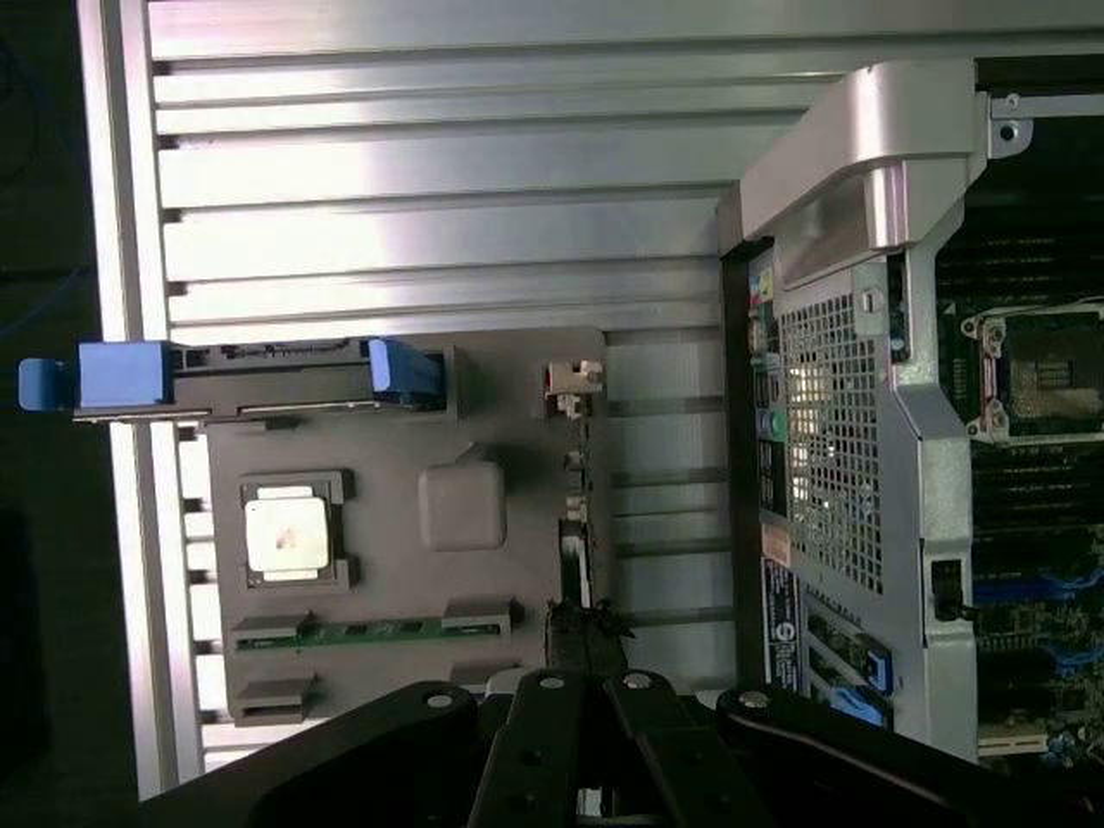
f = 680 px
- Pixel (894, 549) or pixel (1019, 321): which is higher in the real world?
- Pixel (894, 549).
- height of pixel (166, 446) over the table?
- 0.0 centimetres.
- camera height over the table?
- 37.9 centimetres.
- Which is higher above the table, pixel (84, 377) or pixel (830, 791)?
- Pixel (830, 791).
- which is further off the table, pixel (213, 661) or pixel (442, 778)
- Pixel (442, 778).
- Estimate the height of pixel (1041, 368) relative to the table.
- 1.8 centimetres.
